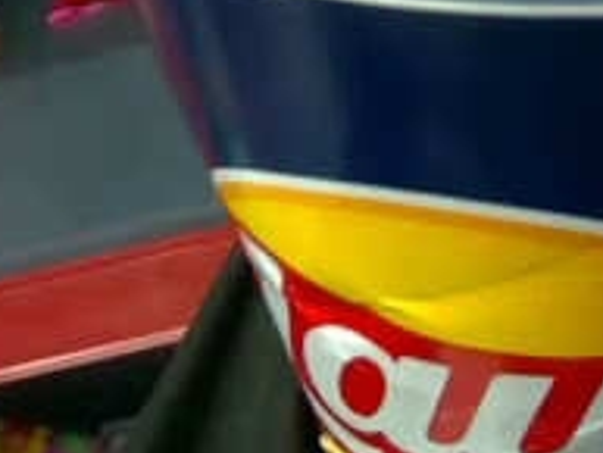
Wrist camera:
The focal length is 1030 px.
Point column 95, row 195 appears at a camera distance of 411 millimeters.
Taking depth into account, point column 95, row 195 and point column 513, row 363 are 358 millimeters apart.
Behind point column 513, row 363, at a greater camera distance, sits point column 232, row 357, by 27 millimeters.
